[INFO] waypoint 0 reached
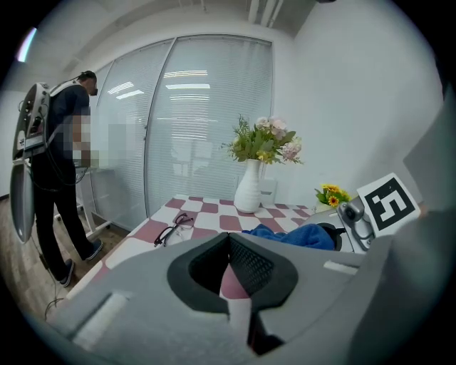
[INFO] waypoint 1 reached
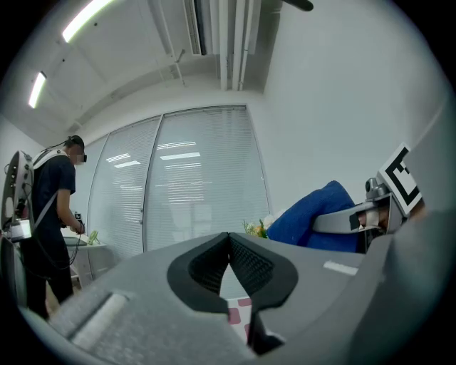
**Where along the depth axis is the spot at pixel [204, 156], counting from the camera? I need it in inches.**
roughly 37.9 in

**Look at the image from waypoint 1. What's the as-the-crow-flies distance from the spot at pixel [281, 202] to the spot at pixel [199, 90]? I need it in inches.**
roughly 72.2 in

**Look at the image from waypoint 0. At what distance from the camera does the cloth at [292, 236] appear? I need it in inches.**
roughly 4.5 in

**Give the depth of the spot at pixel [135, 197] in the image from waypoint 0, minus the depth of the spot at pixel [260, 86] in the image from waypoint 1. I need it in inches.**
-17.5 in

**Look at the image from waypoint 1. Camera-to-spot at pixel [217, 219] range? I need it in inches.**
roughly 31.3 in

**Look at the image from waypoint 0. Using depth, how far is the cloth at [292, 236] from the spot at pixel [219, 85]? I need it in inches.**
roughly 43.5 in

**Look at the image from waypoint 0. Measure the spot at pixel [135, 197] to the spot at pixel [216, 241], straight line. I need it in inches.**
roughly 49.2 in

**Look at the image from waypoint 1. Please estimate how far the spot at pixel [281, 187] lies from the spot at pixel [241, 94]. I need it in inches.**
roughly 53.8 in

